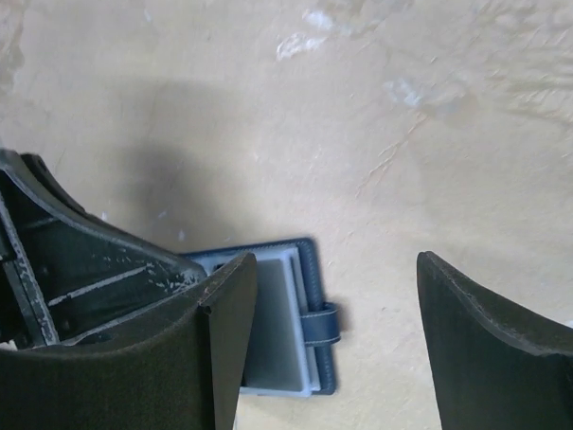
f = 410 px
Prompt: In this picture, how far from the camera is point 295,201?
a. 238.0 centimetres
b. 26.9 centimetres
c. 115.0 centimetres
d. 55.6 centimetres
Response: b

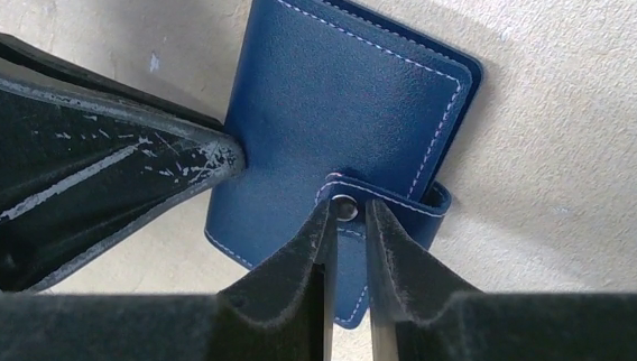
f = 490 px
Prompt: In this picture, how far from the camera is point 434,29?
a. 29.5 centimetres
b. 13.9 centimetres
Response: b

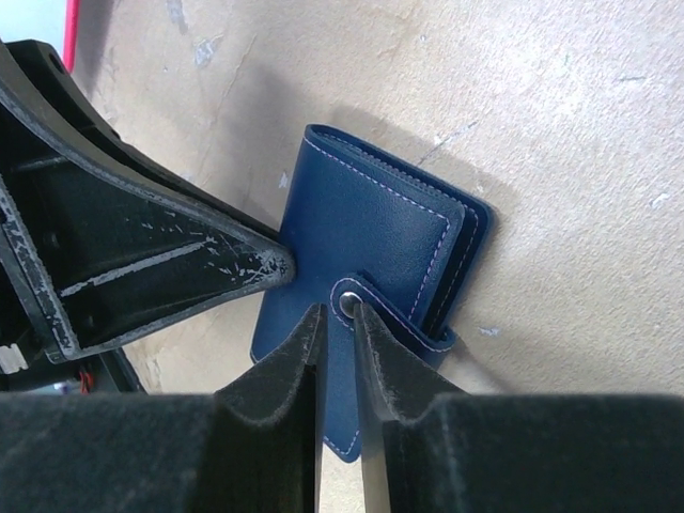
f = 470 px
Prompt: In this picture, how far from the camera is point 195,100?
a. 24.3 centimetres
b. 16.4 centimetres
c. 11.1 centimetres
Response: a

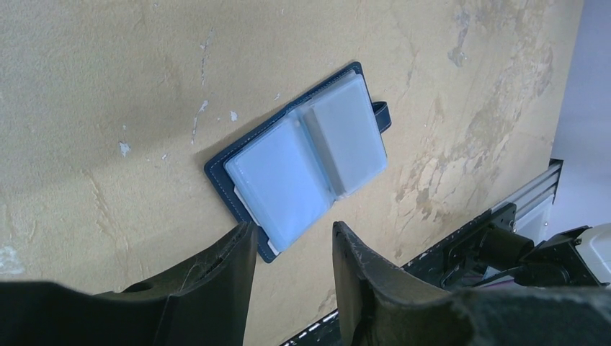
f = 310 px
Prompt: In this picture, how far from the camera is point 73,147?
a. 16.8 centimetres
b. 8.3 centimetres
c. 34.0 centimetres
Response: a

